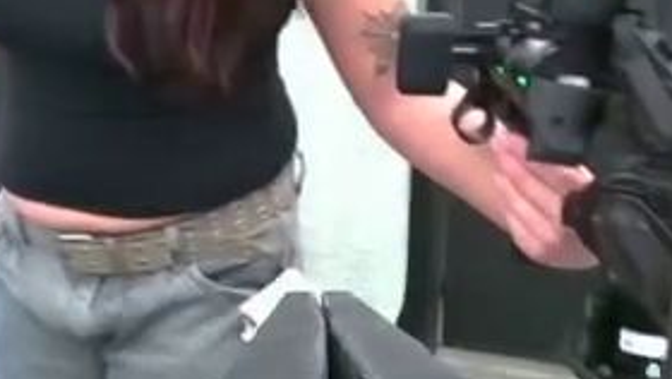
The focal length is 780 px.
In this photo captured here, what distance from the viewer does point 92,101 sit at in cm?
62.7

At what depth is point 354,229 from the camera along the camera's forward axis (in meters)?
2.252

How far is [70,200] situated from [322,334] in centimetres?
59.8

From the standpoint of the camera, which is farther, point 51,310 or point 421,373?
point 51,310

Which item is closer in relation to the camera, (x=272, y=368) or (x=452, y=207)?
(x=272, y=368)

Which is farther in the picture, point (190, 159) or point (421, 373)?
point (190, 159)

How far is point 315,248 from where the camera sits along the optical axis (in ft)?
7.498

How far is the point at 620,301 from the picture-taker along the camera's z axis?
1.623ft

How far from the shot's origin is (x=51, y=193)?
25.41 inches

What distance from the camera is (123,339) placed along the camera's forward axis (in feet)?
2.190

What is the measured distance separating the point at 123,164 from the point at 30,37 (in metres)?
0.129

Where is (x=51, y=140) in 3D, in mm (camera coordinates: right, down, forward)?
(-243, -42, 637)

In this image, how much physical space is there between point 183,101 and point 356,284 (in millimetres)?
1697

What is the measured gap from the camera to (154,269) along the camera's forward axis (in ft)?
2.159

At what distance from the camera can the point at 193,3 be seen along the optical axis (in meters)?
0.592

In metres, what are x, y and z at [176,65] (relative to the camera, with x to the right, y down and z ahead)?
(-0.128, -0.098, 0.607)

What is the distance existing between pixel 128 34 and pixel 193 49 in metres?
0.052

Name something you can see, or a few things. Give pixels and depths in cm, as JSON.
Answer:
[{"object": "person", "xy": [142, 5], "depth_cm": 58.8}]
